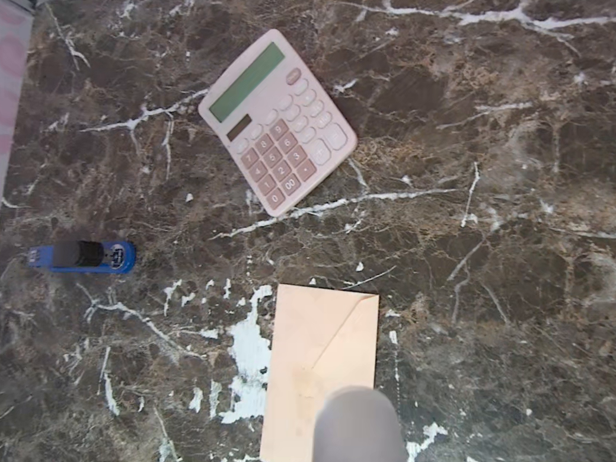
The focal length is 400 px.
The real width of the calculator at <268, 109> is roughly 119 millimetres.
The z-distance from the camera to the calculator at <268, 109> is 416 millimetres.
